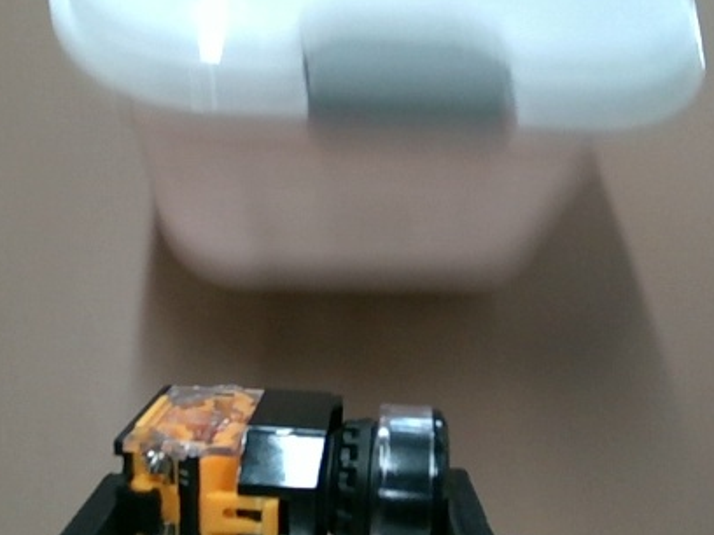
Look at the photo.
Give me the range from the camera to pixel <420, 478>. A rough figure will do.
=> 14 cm
What depth would a depth sensor at the camera report for pixel <51, 308>? A rough figure will do.
=> 32 cm
Work out which of pixel <249, 200> and pixel <209, 23> is closer to the camera.
=> pixel <209, 23>
What distance is pixel <667, 305> from the camera at? A rough figure will do.
=> 36 cm
